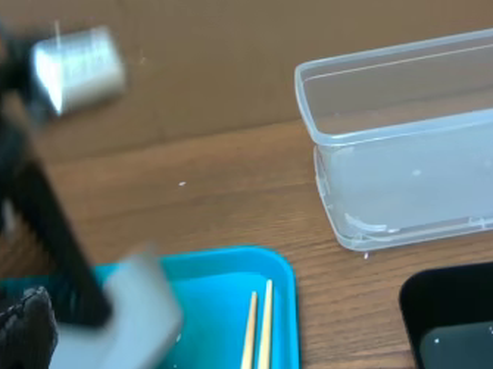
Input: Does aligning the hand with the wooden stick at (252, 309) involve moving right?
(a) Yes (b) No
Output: (b) No
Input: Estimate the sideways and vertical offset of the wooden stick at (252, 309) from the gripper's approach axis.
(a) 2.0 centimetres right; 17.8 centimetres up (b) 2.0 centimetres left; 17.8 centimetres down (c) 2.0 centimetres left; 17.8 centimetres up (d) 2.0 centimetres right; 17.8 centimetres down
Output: (b) 2.0 centimetres left; 17.8 centimetres down
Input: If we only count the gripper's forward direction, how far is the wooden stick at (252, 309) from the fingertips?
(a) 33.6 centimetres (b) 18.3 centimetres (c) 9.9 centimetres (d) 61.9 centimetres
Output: (b) 18.3 centimetres
